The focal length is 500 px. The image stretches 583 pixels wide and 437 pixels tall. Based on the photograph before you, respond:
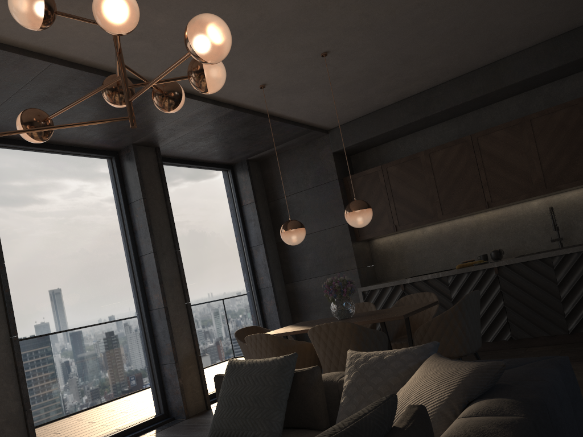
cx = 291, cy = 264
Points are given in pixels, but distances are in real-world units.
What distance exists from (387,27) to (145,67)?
1976mm

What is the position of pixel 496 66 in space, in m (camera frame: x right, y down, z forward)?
(2.19, -2.11, 5.37)

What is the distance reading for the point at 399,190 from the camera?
6.25 metres

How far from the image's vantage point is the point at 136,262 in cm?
549

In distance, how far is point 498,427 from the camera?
1517 mm

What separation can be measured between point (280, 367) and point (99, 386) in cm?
289

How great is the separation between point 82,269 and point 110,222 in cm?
64

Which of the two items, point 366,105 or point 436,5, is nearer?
point 436,5

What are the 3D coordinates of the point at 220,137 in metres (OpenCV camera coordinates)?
(-0.82, -1.48, 5.83)

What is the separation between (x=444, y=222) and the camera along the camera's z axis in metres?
6.30

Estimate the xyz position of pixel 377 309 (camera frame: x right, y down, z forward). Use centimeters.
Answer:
(108, 56, 631)

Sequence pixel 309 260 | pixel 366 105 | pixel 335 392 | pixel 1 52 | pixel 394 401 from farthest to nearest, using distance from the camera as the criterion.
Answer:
pixel 309 260 → pixel 366 105 → pixel 1 52 → pixel 335 392 → pixel 394 401

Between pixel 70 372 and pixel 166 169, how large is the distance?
2674mm

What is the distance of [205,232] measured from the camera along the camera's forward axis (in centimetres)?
650

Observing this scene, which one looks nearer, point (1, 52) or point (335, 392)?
point (335, 392)

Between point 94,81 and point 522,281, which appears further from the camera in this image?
point 522,281

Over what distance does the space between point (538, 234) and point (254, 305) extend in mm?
3672

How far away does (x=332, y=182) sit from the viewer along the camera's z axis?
21.7 feet

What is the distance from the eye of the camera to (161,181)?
5.69 m

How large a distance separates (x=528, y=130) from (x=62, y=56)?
4.52 metres

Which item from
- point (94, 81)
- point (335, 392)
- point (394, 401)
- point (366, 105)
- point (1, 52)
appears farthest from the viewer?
point (366, 105)

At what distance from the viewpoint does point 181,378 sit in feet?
17.7

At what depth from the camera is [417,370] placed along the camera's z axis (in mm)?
2371
